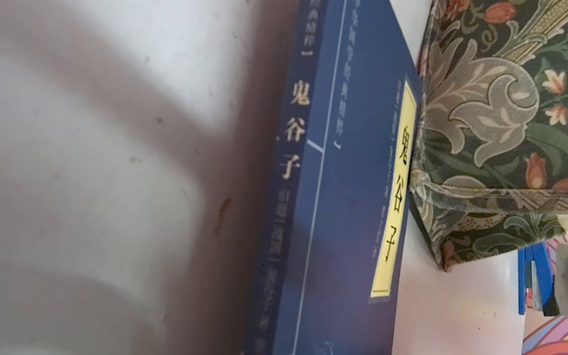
Query: Let me know the depth of the spot at pixel (333, 22).
Result: About 114mm
Query: Could you estimate how far the spot at pixel (303, 18) is from the camera?
Result: About 111mm
Query: For this photo, is the spot at pixel (393, 155) or the spot at pixel (63, 210) closer to the camera?
Result: The spot at pixel (63, 210)
Query: How far off is the spot at pixel (530, 144) from whoever took this picture?
Result: About 204mm
Query: Quick one: depth of the spot at pixel (552, 29)?
Result: About 205mm
Query: Tell me how far into the scene the spot at pixel (140, 0) sits, measured from the camera.
Result: About 99mm
